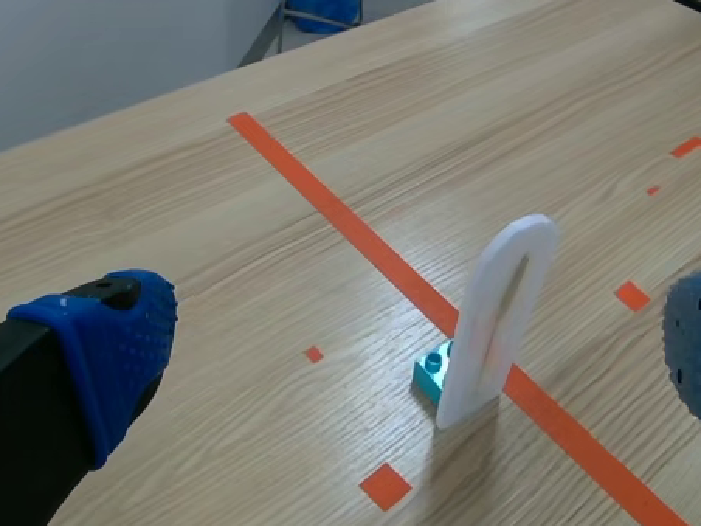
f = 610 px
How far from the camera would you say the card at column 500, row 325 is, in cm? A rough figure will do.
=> 29 cm
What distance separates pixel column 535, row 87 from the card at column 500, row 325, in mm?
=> 332 mm
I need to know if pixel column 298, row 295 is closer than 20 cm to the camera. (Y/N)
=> N
